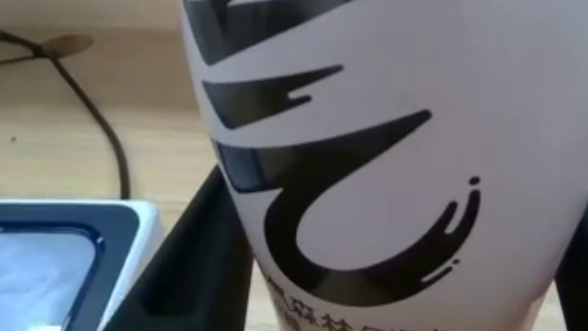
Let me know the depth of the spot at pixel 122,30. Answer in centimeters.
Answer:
50.5 cm
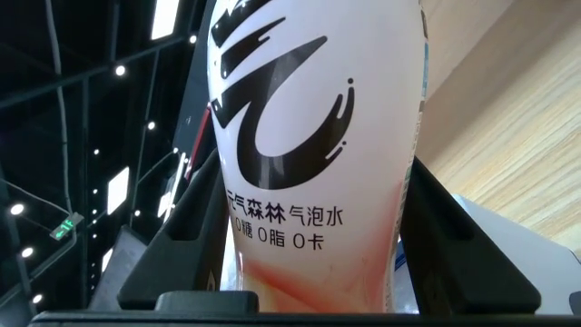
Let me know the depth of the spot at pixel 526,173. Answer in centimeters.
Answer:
20.9 cm
